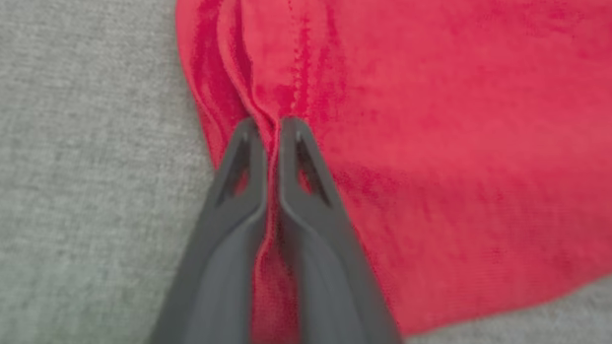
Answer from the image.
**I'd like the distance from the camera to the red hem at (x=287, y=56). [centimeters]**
The red hem at (x=287, y=56) sits about 10.9 cm away.

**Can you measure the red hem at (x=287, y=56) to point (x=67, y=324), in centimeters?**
I'd say 6.8 cm.

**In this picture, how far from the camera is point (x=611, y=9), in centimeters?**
About 13.1 cm.

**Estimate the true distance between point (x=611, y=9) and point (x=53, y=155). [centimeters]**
Looks like 14.6 cm.

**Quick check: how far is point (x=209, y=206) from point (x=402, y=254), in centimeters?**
Close to 3.9 cm.

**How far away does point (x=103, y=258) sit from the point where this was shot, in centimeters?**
It's about 8.7 cm away.

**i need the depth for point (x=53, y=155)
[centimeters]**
Close to 9.4 cm.

